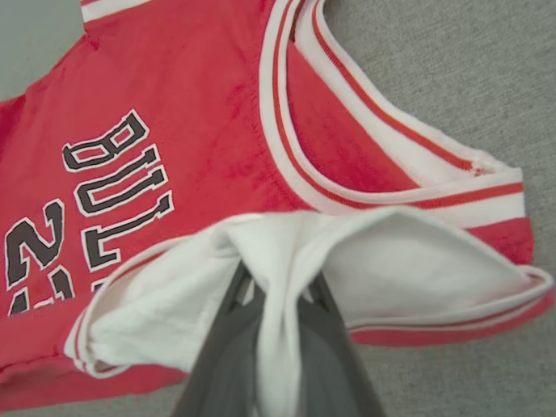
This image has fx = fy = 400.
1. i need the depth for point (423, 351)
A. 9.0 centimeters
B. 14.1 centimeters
B.
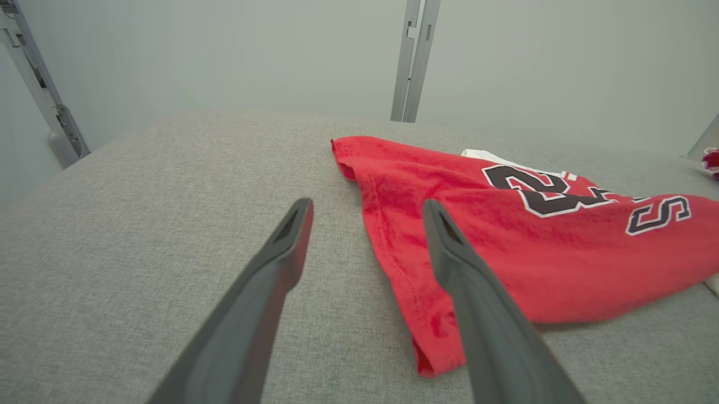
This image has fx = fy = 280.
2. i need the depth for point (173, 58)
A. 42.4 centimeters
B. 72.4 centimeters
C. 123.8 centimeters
B.
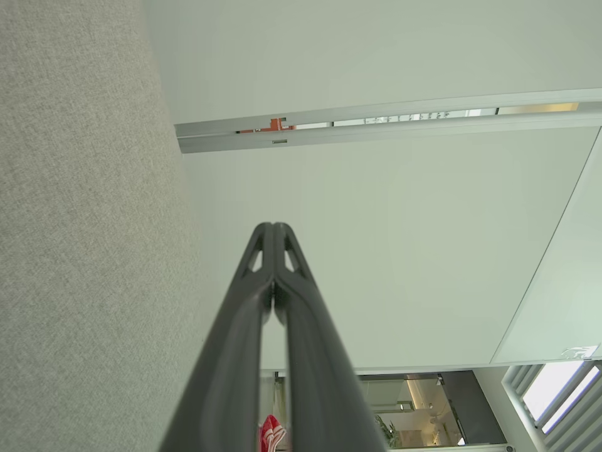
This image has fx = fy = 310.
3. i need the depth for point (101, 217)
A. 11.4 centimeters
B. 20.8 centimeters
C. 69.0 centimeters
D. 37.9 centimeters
B.
